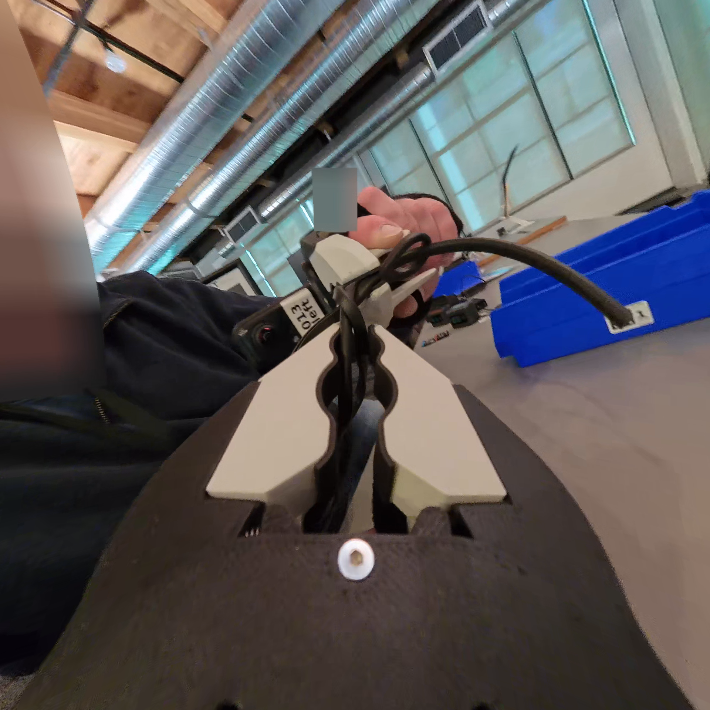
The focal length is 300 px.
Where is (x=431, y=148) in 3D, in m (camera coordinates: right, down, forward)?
(1.172, -3.154, 4.549)

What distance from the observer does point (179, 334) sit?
0.410 m

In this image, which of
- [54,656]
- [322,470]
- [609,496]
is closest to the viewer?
[54,656]

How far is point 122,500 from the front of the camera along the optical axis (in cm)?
28.2

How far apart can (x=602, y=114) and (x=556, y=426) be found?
18.446 ft

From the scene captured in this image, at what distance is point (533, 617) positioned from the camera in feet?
0.143

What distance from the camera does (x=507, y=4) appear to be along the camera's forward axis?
3.198 meters

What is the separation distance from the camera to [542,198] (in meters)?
4.271

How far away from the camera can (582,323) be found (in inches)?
15.07

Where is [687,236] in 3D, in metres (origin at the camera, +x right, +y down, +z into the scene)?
(0.339, -0.121, 0.303)

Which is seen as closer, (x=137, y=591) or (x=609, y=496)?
(x=137, y=591)

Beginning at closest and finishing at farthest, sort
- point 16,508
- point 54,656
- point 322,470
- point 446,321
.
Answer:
point 54,656 → point 322,470 → point 16,508 → point 446,321

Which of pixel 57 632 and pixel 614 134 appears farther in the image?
pixel 614 134

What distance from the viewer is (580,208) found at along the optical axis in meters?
4.166

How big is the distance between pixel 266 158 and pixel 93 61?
1476 mm

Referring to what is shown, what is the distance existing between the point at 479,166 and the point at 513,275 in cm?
496.3

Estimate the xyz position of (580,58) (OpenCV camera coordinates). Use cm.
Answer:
(282.5, -372.1, 374.0)

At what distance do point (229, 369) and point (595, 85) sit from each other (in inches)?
227.82

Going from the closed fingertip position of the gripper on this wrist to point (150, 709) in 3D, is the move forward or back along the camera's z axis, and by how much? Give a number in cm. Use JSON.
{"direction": "back", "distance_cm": 11.6}

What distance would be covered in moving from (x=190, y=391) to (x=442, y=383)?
1.222 ft

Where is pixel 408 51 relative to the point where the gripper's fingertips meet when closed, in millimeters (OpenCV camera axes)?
(678, -3806, 3604)

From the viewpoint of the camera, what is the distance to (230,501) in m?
0.062

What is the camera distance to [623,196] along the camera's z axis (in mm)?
3990

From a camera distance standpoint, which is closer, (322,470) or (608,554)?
(322,470)

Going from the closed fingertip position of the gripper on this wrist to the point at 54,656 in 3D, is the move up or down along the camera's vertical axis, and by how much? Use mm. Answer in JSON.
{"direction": "down", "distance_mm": 58}

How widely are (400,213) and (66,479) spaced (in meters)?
0.358

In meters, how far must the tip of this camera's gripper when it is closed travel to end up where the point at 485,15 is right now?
4.951
